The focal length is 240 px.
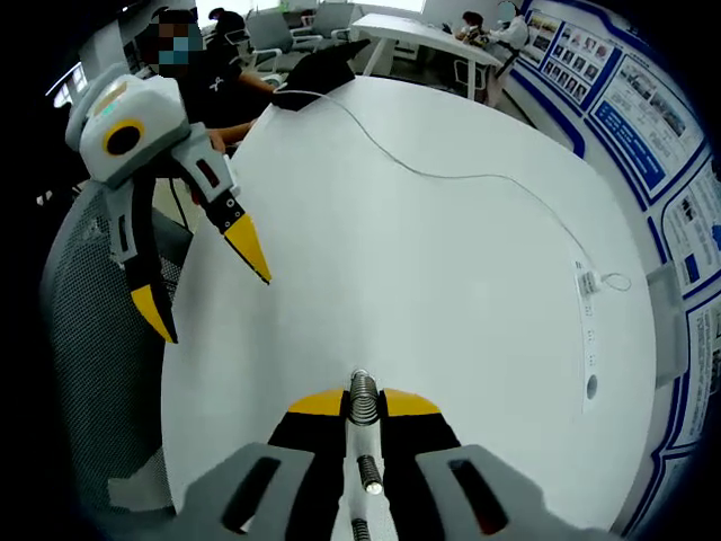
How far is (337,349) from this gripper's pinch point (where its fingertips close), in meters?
0.092

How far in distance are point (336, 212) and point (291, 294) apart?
0.109 m

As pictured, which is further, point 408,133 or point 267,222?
point 408,133

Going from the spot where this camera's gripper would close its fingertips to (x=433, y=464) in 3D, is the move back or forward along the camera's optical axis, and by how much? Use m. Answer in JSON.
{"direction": "back", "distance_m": 0.078}

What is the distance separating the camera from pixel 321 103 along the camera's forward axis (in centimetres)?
36.6

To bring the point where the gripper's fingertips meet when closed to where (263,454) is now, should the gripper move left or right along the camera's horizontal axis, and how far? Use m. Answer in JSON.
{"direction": "left", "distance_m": 0.032}

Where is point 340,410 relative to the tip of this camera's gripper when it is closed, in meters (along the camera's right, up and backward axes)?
(-0.013, 0.011, 0.044)

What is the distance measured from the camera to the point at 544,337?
238 mm

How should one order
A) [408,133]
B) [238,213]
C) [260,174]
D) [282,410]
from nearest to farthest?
[238,213] → [282,410] → [260,174] → [408,133]

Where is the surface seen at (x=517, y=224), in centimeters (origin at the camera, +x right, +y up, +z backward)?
(23.0, 8.1, -29.9)

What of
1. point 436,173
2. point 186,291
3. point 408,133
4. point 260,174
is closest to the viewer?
point 186,291

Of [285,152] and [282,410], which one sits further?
[285,152]

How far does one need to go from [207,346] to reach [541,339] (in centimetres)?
38.8

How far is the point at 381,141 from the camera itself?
0.328 metres

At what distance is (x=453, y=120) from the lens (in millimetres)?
390

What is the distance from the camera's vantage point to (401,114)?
371mm

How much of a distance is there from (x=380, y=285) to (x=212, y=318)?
0.589 feet

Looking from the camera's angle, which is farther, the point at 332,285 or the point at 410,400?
the point at 332,285

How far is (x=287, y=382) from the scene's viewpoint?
0.196m

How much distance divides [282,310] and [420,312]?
138 millimetres

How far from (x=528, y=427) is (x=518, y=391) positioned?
57 millimetres

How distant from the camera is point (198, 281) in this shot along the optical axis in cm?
21.9

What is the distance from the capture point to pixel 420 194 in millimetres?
293

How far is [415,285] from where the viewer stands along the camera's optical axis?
244 millimetres

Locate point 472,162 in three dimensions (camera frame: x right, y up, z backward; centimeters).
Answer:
(18.1, 19.5, -33.8)

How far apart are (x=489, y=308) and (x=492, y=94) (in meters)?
2.442

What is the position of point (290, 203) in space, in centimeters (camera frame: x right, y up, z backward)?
(-9.0, 9.0, -26.6)
